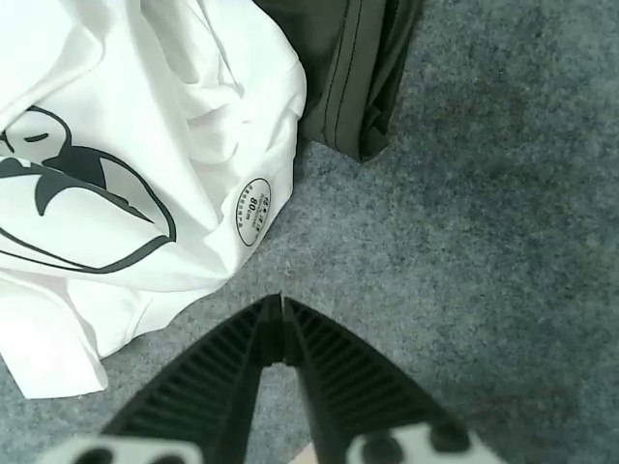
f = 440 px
| depth reading for the olive shirt at <348, 67> | 20.3 centimetres |
| the white shirt at <116, 175> depth estimate | 21.4 centimetres |
| the spot at <445, 159> camera depth | 23.7 centimetres |
| the spot at <142, 175> camera distance | 20.6 centimetres |
| the spot at <333, 279> camera depth | 24.7 centimetres |
| farther from viewpoint the spot at <117, 213> vs the spot at <431, 268> | the spot at <431, 268> |
| the spot at <188, 87> depth estimate | 20.5 centimetres |
